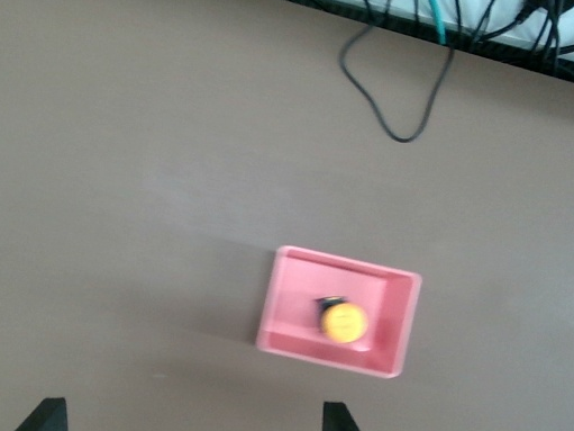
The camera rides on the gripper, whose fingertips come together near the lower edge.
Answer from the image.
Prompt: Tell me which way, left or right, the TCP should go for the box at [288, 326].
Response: right

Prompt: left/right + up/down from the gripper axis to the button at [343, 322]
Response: 12.6 cm to the right, then 3.7 cm down

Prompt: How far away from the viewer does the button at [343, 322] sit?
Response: 42.3 cm

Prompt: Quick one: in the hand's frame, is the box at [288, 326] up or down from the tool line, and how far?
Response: 6.3 cm down

